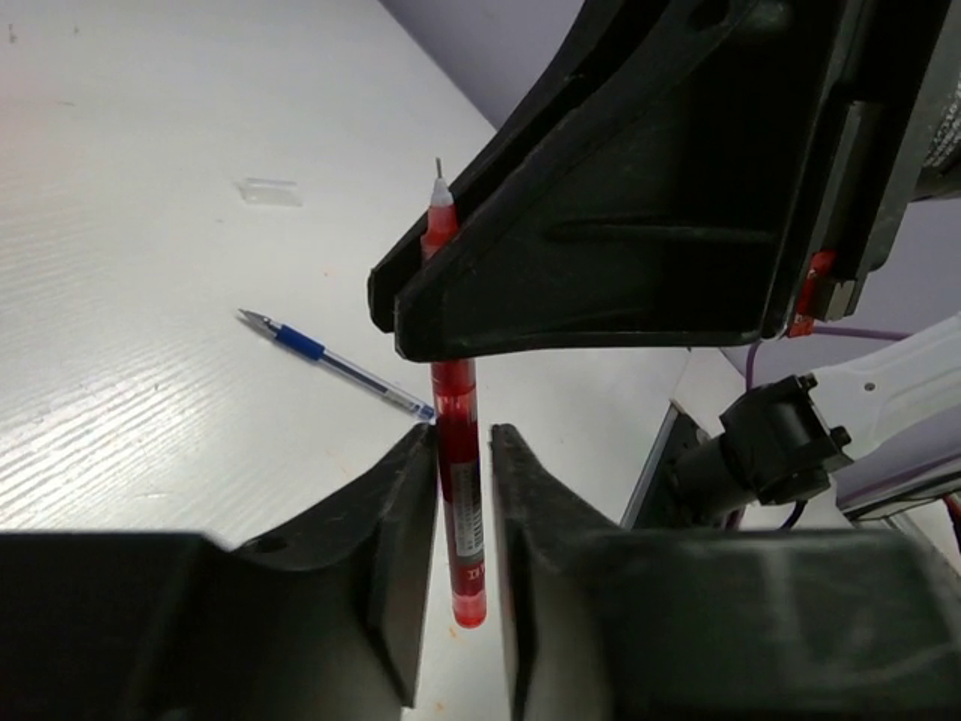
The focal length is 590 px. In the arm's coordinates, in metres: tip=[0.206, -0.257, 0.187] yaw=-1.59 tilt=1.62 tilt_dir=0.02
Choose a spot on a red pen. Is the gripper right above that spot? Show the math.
Red pen: pixel (455, 386)
Where the gripper would land: (461, 433)
Error right in the picture ~ -0.016 m
Error up in the picture ~ -0.007 m (measured parallel to the ground, though from here the point appears above the landing spot)
Picture right, in the arm's axes = (cos(yaw), sin(yaw)) = (cos(-1.59), sin(-1.59)) = (-0.019, -1.000)
Picture up, in the arm's axes = (-sin(yaw), cos(yaw)) = (1.000, -0.019)
Move = error right * picture right + error up * picture up = -0.016 * (-0.019, -1.000) + (-0.007) * (1.000, -0.019) = (-0.007, 0.016) m
Target = tip + move = (0.206, -0.257) + (-0.007, 0.016) = (0.199, -0.241) m
Distance to move = sqrt((-0.007)**2 + 0.016**2) = 0.017 m
Lined up (within 0.02 m)? 0.017 < 0.02, so yes
